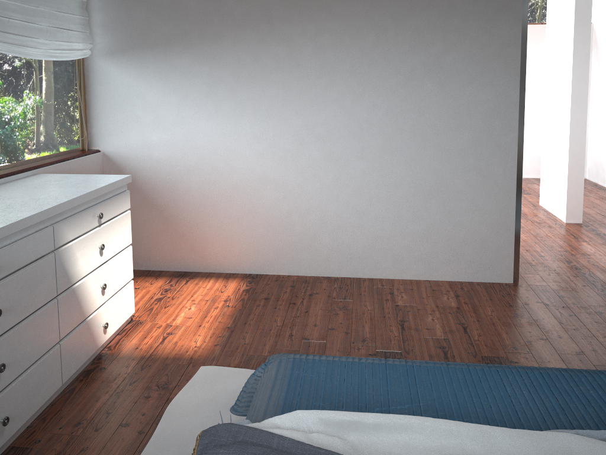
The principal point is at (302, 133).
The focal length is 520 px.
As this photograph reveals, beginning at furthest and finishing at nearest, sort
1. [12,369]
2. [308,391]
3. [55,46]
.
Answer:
[55,46] → [12,369] → [308,391]

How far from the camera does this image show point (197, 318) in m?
3.12

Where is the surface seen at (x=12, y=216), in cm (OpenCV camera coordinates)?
(-118, 34, 210)

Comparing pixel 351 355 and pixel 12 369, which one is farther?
pixel 351 355

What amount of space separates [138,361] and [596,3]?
7216 mm

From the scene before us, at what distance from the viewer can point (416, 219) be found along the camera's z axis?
3651 millimetres

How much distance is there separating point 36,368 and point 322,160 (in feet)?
6.99

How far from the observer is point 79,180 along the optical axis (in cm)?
285

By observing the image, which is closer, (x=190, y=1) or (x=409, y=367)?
(x=409, y=367)

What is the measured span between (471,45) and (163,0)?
7.16 ft

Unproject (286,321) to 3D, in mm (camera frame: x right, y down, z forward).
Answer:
(-97, 1115, 3070)

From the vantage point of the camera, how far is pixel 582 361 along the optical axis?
2.61 m

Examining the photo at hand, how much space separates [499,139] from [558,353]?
139 cm

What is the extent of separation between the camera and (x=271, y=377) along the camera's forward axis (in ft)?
6.48

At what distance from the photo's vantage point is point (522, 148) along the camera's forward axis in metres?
3.55

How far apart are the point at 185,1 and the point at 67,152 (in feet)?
4.43

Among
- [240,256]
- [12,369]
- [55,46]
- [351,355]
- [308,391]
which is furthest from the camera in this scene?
[240,256]

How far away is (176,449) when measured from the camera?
1.97 metres

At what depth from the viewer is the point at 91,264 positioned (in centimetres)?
258

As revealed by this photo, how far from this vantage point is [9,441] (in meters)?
2.04

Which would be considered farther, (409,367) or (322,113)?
(322,113)

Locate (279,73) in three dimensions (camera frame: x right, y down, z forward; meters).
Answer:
(-0.17, -0.42, 3.66)

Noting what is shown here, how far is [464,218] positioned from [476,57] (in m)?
1.12
